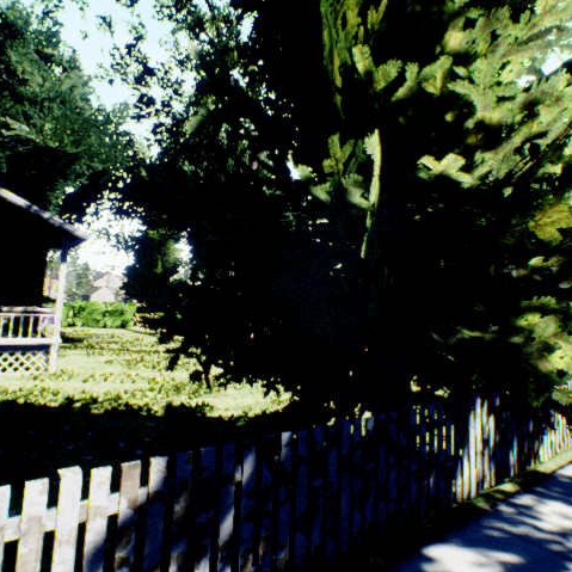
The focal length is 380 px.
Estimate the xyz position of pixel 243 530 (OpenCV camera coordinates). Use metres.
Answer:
(-0.36, 1.92, 3.15)

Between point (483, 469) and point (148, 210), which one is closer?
point (483, 469)

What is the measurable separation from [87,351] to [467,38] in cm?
1708

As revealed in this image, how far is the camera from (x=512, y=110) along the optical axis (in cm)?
349

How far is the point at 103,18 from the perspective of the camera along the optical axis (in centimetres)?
1382

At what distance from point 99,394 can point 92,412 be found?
186cm

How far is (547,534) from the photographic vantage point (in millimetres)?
4608

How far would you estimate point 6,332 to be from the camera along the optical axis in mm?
14008

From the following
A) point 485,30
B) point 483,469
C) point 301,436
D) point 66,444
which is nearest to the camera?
point 301,436

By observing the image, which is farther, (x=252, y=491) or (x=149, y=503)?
(x=252, y=491)

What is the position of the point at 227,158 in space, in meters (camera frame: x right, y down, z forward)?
(-0.78, -1.67, 4.82)

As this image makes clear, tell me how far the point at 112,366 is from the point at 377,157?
44.9 ft

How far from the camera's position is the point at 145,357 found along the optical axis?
16471mm

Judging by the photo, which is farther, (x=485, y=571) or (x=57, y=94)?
(x=57, y=94)

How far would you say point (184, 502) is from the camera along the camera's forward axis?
2823 mm

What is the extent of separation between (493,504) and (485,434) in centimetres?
90

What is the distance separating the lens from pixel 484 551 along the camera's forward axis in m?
4.17

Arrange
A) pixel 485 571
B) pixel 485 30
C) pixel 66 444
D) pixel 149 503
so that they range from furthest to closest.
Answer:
pixel 66 444 → pixel 485 30 → pixel 485 571 → pixel 149 503

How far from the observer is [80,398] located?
352 inches

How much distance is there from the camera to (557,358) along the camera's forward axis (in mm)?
3464

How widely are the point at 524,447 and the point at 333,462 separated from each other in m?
4.41

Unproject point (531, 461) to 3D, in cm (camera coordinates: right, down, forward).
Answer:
(391, 279, 677)

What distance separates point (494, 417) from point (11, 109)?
3643 cm
